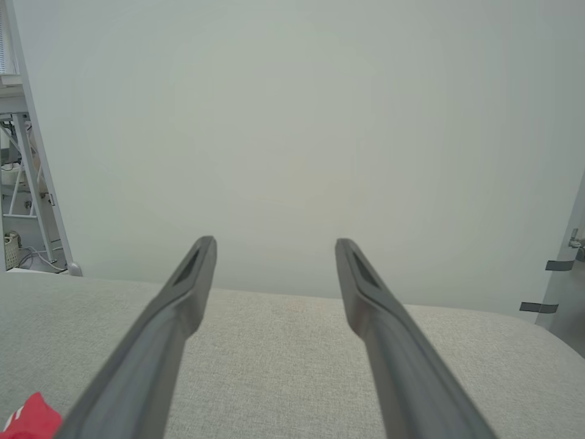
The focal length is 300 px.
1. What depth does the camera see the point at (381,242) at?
643 mm
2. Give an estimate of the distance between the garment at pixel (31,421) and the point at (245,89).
583 mm
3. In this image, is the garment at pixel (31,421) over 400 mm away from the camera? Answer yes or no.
no
